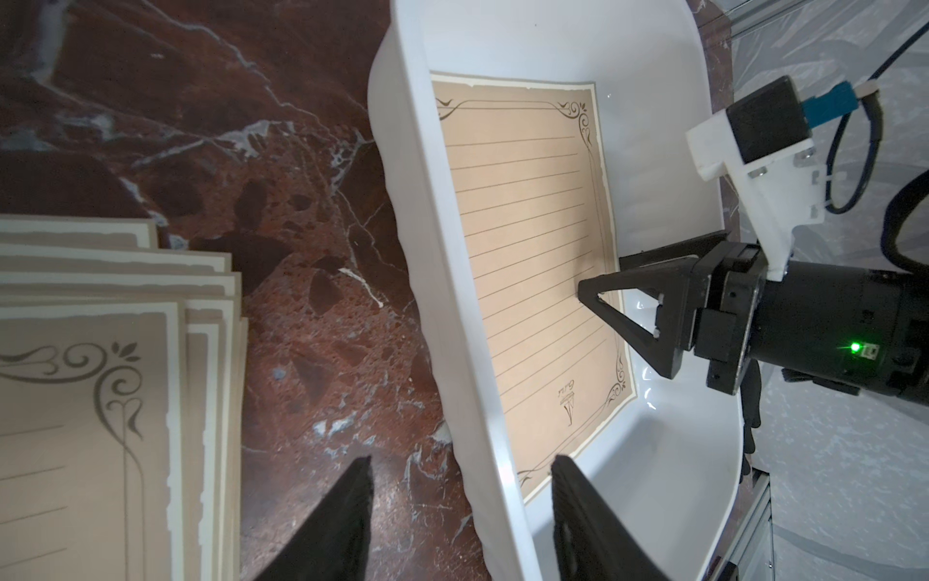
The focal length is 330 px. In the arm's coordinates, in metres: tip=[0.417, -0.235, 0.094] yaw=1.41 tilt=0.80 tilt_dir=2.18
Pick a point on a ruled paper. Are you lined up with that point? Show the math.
Ruled paper: at (517, 129)
Going straight down, the gripper lands at: (366, 407)
Error right in the picture ≈ 0.095 m
Error up in the picture ≈ 0.154 m
Picture right, in the arm's axes = (cos(yaw), sin(yaw)) = (cos(1.41), sin(1.41)) = (0.160, 0.987)
Picture up, in the arm's axes = (-sin(yaw), cos(yaw)) = (-0.987, 0.160)
Move = error right * picture right + error up * picture up = 0.095 * (0.160, 0.987) + 0.154 * (-0.987, 0.160) = (-0.137, 0.118) m
Target = tip + move = (0.417, -0.235) + (-0.137, 0.118) = (0.280, -0.117) m
Distance to move = sqrt((-0.137)^2 + 0.118^2) = 0.181 m
Lined up (within 0.02 m)? 0.181 >= 0.02, so no
